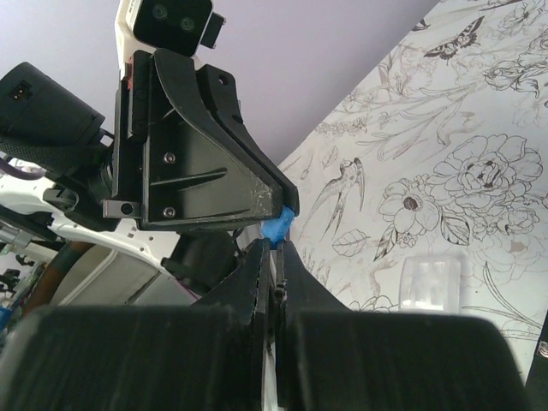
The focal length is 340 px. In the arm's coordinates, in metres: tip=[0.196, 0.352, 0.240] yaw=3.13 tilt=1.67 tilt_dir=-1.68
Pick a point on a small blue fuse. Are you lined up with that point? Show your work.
Small blue fuse: at (278, 228)
Going straight down, the gripper lands at: (471, 390)
Error right in the image ≈ 0.014 m, ignoring height (the point only appears left of the landing spot because of the viewpoint)
Error up in the image ≈ -0.001 m
Image right, in the arm's axes = (cos(yaw), sin(yaw)) = (cos(3.13), sin(3.13)) = (-1.000, 0.012)
Image up, in the arm's axes = (-sin(yaw), cos(yaw)) = (-0.012, -1.000)
Move = error right × image right + error up × image up = 0.014 × (-1.000, 0.012) + (-0.001) × (-0.012, -1.000) = (-0.014, 0.001) m
Target = tip + move = (0.196, 0.352) + (-0.014, 0.001) = (0.182, 0.353) m
Length of the move = √((-0.014)² + 0.001²) = 0.014 m
Lined up (within 0.02 m)? 0.014 < 0.02, so yes
